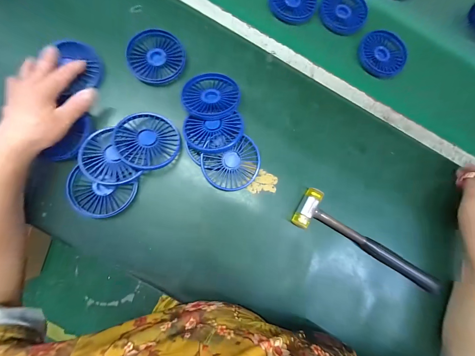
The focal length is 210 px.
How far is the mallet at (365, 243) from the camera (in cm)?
32.6
